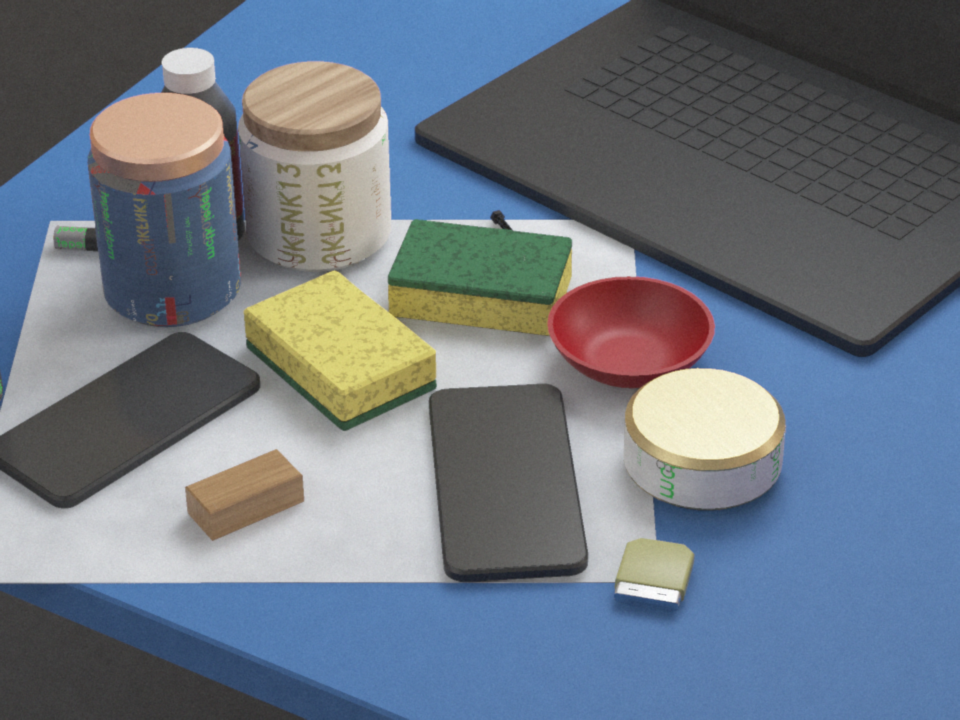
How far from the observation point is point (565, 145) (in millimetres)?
1548

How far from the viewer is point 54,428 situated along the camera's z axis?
1.33m

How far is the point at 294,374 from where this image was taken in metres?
1.36

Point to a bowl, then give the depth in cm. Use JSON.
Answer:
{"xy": [630, 329], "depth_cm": 140.2}

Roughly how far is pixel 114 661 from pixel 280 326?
1144mm

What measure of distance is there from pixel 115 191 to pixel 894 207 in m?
0.47

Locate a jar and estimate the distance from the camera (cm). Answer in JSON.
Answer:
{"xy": [164, 209], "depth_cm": 135.9}

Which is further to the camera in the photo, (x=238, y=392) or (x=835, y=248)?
(x=835, y=248)

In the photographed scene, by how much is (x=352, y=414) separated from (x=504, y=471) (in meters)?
0.10

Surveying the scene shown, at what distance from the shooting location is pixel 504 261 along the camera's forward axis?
55.73 inches

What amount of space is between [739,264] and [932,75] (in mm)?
224

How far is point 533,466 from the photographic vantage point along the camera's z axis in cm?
129.9

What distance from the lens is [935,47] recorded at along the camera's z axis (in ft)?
5.12

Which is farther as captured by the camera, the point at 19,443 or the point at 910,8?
the point at 910,8

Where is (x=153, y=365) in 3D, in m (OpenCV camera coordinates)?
(-0.183, 0.003, 1.373)

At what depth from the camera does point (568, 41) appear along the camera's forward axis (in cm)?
165.3

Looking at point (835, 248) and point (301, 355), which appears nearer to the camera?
point (301, 355)

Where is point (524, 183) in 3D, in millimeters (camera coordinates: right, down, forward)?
(28, -109, 1515)

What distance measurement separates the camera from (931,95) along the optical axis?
157.1 cm
